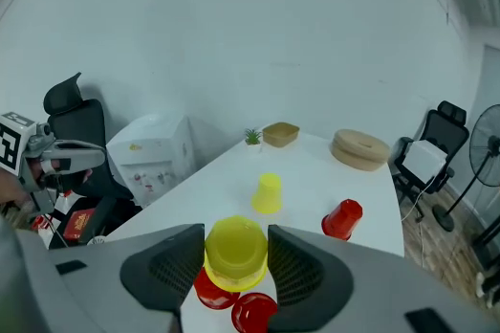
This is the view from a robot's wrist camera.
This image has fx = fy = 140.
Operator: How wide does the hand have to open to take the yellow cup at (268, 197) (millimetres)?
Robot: 57 millimetres.
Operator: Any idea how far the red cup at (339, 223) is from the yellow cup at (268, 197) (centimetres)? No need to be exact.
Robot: 16 centimetres.
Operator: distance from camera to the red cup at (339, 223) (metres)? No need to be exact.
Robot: 0.23 metres.
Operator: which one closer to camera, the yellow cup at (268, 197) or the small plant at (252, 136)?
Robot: The yellow cup.
